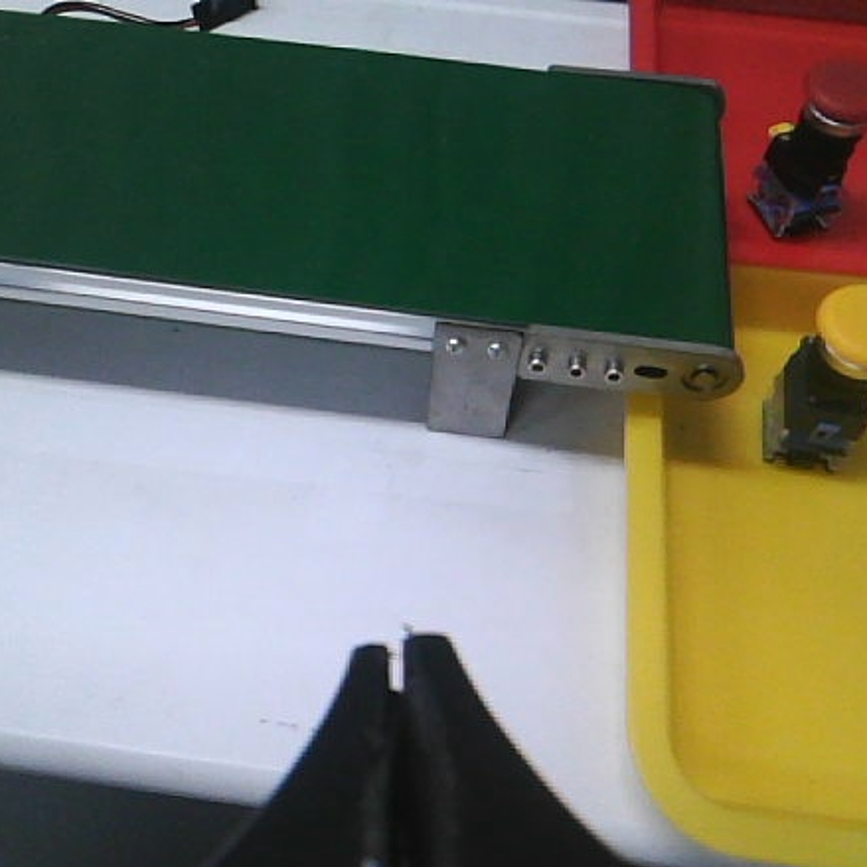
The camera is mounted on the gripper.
Q: Which half of the photo should I crop off to remove the part of the yellow tray at (830, 623), left or right? Format: JSON
A: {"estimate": "right"}
Q: Which side of centre, left or right, is the only one the part of the yellow tray at (830, 623) is absent from? Format: JSON
A: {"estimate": "left"}
